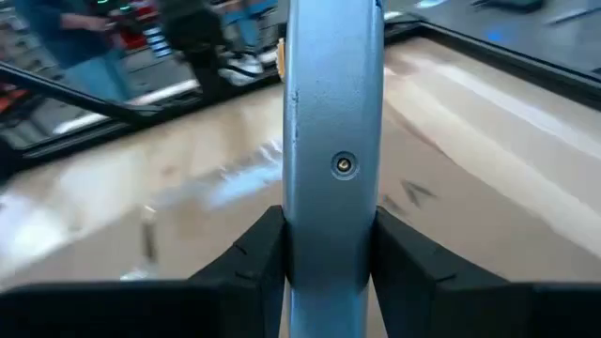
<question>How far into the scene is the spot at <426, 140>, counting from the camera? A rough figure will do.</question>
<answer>About 306 mm.</answer>
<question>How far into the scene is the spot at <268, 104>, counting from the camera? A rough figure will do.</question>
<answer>About 461 mm.</answer>
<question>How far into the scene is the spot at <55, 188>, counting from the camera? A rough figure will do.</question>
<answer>About 439 mm.</answer>
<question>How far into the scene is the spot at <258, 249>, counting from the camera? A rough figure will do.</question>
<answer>About 72 mm.</answer>
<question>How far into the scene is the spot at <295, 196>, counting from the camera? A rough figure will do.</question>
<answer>About 89 mm.</answer>
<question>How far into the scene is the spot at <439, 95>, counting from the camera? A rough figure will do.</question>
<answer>About 360 mm.</answer>
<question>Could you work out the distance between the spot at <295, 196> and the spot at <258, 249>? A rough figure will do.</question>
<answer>About 22 mm.</answer>
